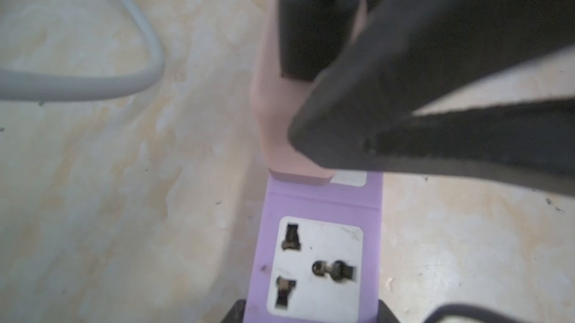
The end-effector-frame vertical offset from the gripper line to the short lilac power strip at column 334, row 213 comes out to 1.7 inches up.
Taken left-right from the claw, the short lilac power strip is located 0.5 inches right.
The camera is separated from the short lilac power strip by 3.1 inches.
